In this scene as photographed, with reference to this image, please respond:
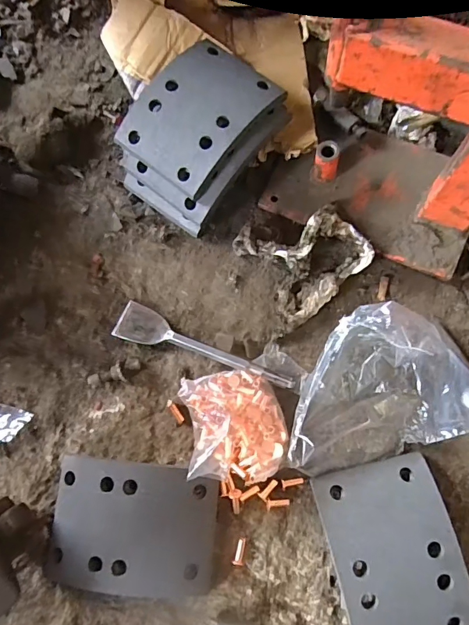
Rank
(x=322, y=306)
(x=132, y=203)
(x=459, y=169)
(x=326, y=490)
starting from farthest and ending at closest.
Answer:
1. (x=132, y=203)
2. (x=322, y=306)
3. (x=326, y=490)
4. (x=459, y=169)

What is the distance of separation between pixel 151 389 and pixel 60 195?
0.30 m

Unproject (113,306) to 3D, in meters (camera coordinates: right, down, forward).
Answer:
(-0.158, -0.008, 0.582)

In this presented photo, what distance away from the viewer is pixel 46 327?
57.7 cm

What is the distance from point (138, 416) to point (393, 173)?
454mm

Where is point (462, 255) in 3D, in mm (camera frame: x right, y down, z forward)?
(293, -73, 572)

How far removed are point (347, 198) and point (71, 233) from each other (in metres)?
0.38

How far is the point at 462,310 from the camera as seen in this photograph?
0.56 metres

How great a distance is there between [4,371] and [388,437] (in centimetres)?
47.8

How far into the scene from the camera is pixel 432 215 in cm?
54.0

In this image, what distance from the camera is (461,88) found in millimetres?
362

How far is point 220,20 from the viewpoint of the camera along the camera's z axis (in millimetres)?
658

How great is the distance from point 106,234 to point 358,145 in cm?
36.1

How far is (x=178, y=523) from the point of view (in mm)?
486

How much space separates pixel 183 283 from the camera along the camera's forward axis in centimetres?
58.3

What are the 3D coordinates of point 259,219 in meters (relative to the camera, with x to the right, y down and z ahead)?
(0.034, -0.125, 0.596)

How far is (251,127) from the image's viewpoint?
1.737 ft

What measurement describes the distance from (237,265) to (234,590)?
1.240ft

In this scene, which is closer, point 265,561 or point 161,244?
point 265,561

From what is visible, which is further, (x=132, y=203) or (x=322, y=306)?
(x=132, y=203)

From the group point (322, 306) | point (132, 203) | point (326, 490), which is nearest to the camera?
point (326, 490)

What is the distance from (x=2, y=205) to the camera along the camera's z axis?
59.8 centimetres

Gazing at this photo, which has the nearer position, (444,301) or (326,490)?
(326,490)
